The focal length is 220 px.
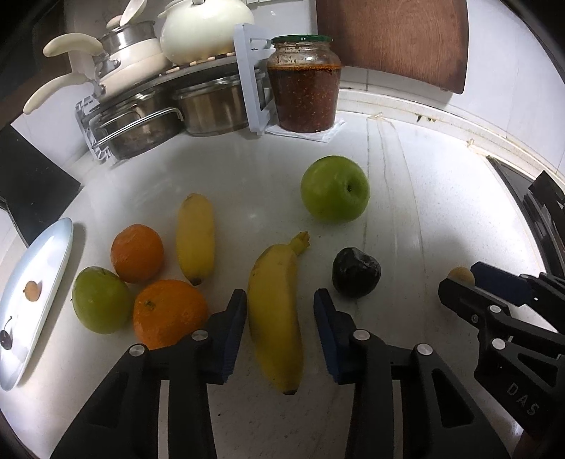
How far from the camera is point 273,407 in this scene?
0.089 m

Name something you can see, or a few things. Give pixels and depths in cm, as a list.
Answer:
- large green apple (334, 189): 13.5 cm
- white counter (406, 212): 16.9 cm

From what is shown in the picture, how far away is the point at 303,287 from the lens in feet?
0.443

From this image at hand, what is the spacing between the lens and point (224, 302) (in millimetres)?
133

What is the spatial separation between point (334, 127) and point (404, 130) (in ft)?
0.434

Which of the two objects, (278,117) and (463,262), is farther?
(278,117)

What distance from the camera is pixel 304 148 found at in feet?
0.825

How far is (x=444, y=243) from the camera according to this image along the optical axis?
0.470ft

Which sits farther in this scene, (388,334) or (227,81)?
(227,81)

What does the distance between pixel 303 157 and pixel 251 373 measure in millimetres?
221

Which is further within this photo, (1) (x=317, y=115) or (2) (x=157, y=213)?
(1) (x=317, y=115)

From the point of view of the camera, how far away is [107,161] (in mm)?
355

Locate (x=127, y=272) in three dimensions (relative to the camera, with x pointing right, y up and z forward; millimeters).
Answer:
(-109, -23, 127)

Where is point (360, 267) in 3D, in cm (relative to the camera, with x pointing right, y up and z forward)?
(4.5, -1.5, 11.4)

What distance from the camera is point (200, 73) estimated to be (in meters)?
0.231

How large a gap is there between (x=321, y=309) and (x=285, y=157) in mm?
191

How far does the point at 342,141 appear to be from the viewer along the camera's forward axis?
0.260m

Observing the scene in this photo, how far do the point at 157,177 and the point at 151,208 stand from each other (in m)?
0.070
